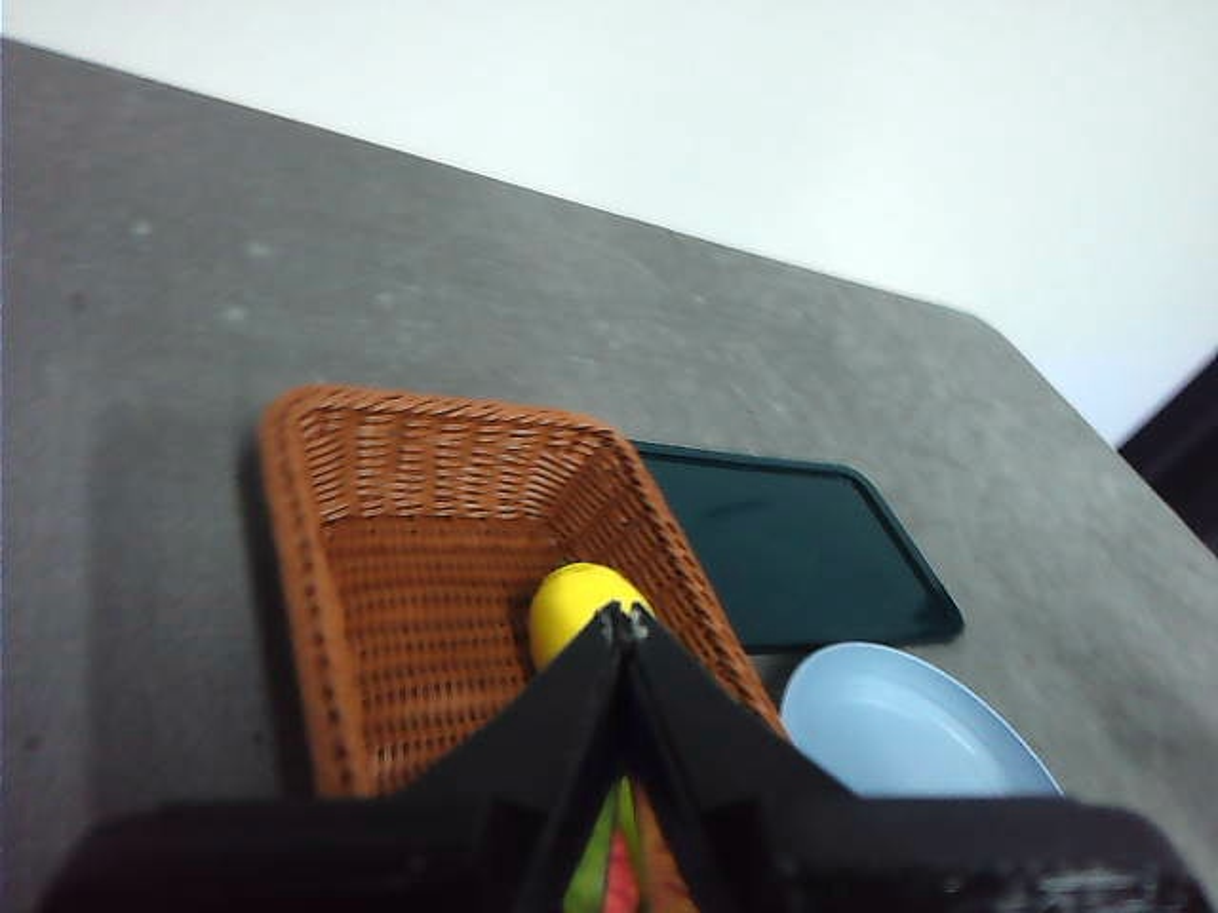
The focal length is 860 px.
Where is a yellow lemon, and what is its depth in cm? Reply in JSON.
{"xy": [577, 590], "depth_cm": 37.5}
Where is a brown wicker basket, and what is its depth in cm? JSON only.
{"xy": [425, 512], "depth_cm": 44.0}
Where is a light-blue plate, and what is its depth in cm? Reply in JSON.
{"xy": [885, 721], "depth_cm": 50.0}
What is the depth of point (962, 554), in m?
0.69
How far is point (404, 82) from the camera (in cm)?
71.2
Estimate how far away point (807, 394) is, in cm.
77.6
